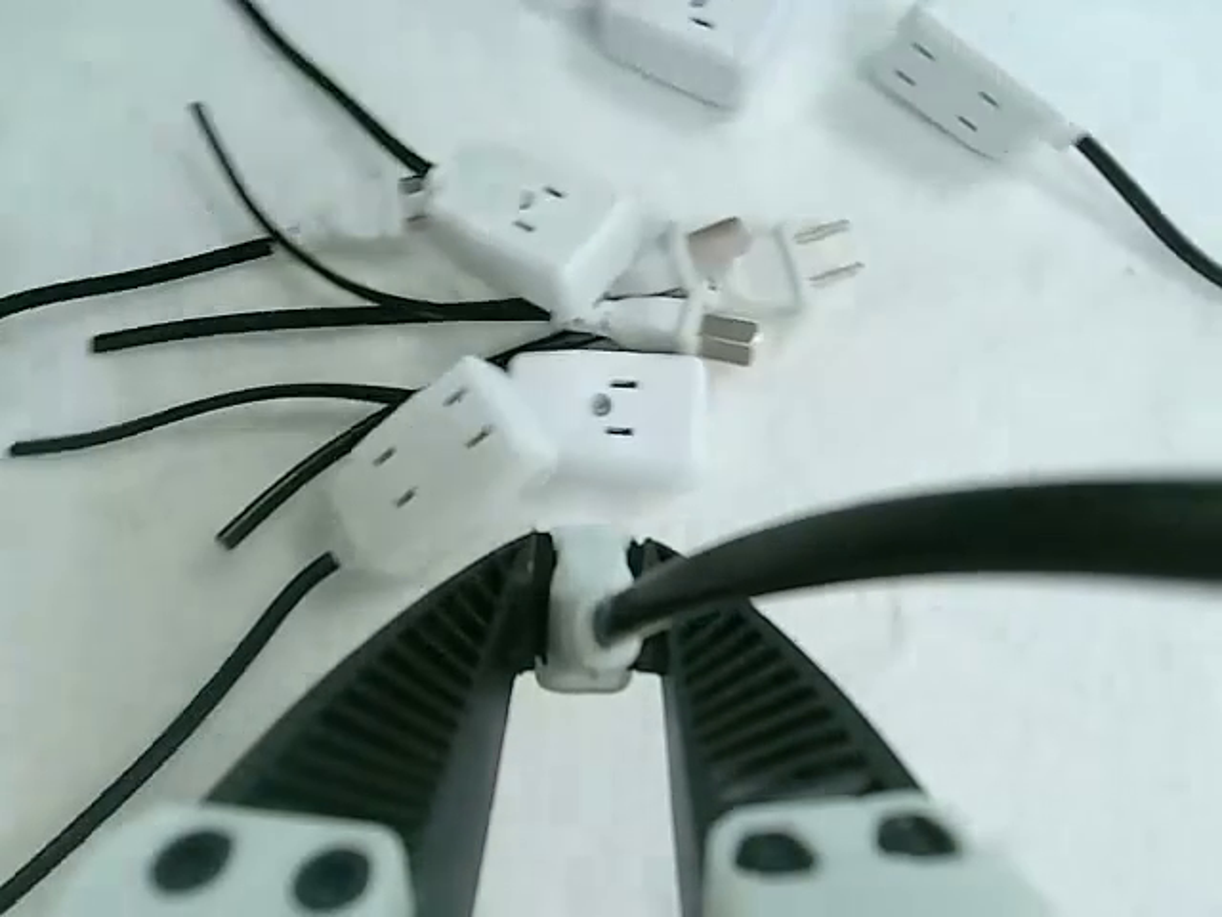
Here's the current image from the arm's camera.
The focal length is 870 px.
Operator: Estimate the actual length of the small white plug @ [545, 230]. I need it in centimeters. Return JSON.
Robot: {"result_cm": 5.5}
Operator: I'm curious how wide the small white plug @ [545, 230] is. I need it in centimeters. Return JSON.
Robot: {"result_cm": 3.4}
